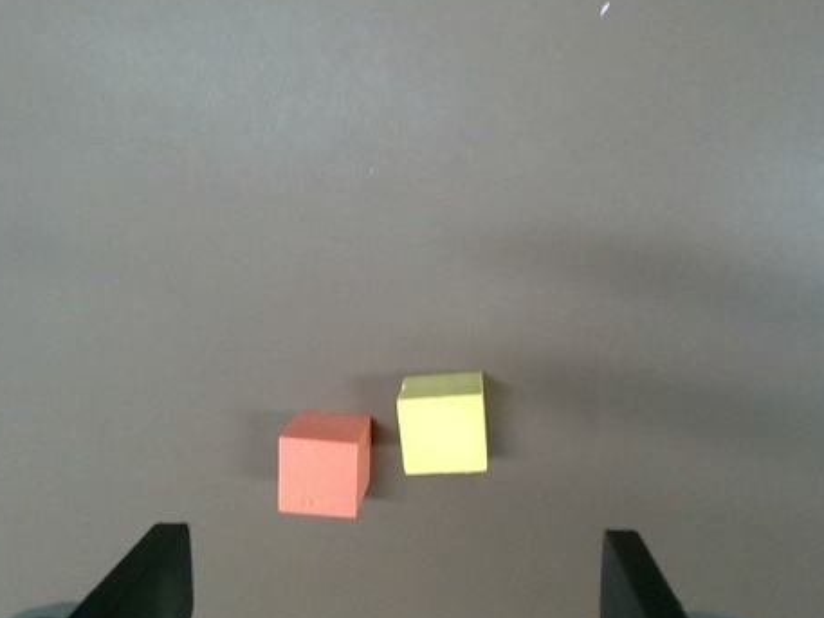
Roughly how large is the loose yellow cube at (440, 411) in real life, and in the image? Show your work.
Real size ≈ 7.9 cm
Edges: (438, 373), (445, 473)
Size in pixels = √((445 − 438)² + (473 − 373)²) = 100 px
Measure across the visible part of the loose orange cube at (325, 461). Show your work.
Real size ≈ 8.0 cm
Edges: (325, 413), (325, 516)
Size in pixels = 516 − 413 = 103 px
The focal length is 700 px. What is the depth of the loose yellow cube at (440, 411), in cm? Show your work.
Distance from the camera = focal length × real size / size in pixels = 700 × 7.9 / 100 = 55.3 cm
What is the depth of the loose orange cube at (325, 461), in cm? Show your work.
Distance from the camera = focal length × real size / size in pixels = 700 × 8.0 / 103 = 54.4 cm
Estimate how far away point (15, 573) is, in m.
0.62
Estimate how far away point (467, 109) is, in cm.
52.4
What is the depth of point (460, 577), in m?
0.60
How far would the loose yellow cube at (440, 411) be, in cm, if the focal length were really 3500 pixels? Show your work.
Distance from the camera = focal length × real size / size in pixels = 3500 × 7.9 / 100 = 276.5 cm
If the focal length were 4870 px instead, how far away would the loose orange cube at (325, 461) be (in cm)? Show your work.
Distance from the camera = focal length × real size / size in pixels = 4870 × 8.0 / 103 = 378.3 cm
